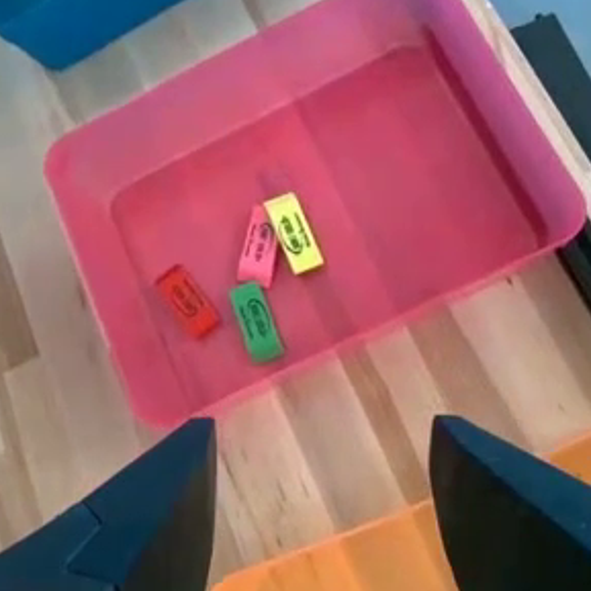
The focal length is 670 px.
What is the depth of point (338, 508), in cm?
38.7
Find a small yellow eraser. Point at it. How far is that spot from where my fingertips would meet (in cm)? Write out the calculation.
Where the fingertips would meet: at (332, 445), depth ≈ 10.9 cm
Small yellow eraser: at (289, 219), depth ≈ 40.8 cm
Forward = object depth − fingertip depth = 40.8 − 10.9 = 29.9 cm
Right of the fingertips ≈ 0.3 cm
Down from the fingertips ≈ -8.8 cm
Straight-line distance = √(forward² + right² + down²) = √(29.9² + 0.3² + (-8.8)²) = 31.2 cm
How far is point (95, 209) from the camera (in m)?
0.433
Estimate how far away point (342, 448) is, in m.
0.393
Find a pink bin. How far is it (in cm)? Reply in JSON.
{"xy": [358, 111], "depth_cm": 42.8}
